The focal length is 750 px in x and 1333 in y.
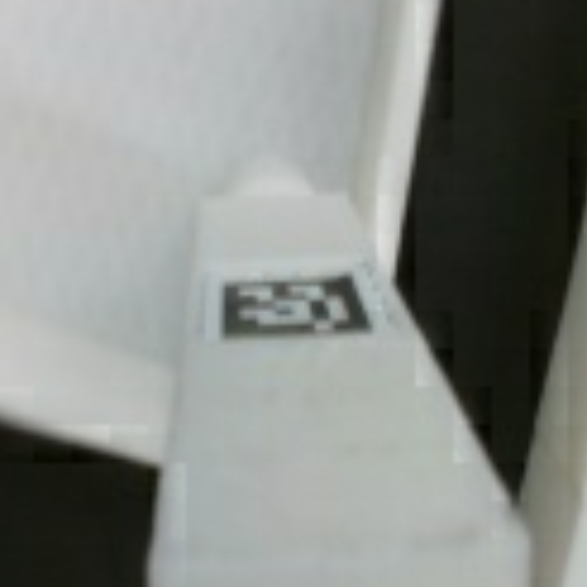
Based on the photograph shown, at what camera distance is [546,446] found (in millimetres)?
199

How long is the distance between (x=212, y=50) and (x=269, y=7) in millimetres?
15

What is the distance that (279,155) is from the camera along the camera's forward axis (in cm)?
19.2

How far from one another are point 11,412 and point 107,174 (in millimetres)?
40

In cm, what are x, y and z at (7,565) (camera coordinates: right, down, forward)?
(-7.7, 4.1, 20.0)

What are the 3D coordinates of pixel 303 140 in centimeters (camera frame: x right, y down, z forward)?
(0.2, -2.2, 19.2)

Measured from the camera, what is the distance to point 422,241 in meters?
0.200

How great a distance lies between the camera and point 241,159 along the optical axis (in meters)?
0.191

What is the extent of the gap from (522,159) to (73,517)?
0.426 ft

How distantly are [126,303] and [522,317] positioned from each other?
4.13 inches

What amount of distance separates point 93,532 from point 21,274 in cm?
4.3

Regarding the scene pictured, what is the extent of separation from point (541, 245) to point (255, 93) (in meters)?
0.079

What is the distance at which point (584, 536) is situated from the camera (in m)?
0.181

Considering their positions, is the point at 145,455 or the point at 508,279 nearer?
the point at 145,455

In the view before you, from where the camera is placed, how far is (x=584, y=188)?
0.201m

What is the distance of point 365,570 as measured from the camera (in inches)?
2.46

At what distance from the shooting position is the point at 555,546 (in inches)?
7.35

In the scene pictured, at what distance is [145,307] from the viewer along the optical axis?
0.194 m

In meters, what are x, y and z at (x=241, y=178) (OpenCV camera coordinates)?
(-0.013, -0.016, 0.191)
